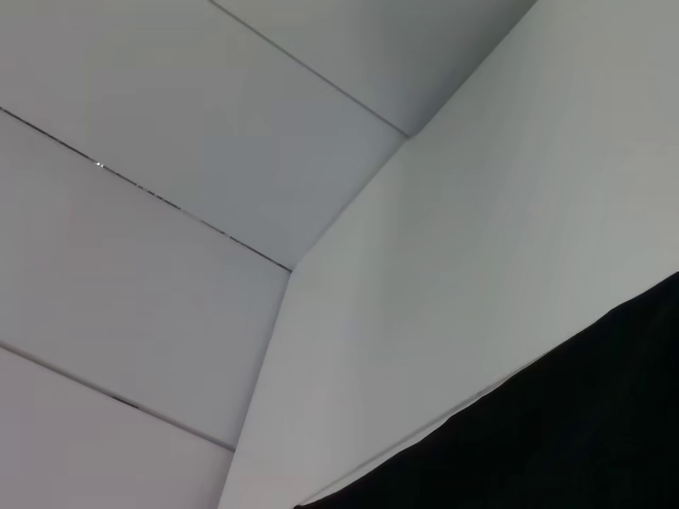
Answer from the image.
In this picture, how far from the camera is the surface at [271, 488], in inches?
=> 31.5 inches
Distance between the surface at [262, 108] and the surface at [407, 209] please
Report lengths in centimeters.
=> 31.2 centimeters
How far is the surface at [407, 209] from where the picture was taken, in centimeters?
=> 86.6 centimeters
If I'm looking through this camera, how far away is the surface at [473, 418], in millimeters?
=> 485 millimeters
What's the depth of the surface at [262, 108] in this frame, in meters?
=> 1.016 meters
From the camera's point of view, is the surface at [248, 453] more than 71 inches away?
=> nope
